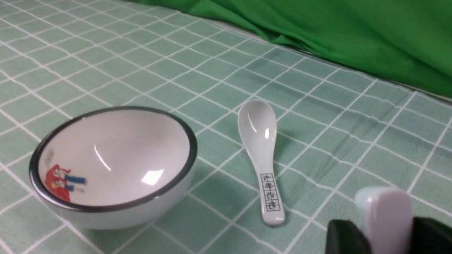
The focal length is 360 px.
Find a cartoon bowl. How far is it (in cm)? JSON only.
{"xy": [111, 157], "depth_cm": 29.7}
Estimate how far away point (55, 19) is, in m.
0.56
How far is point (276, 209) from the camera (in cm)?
28.5
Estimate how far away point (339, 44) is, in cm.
48.3
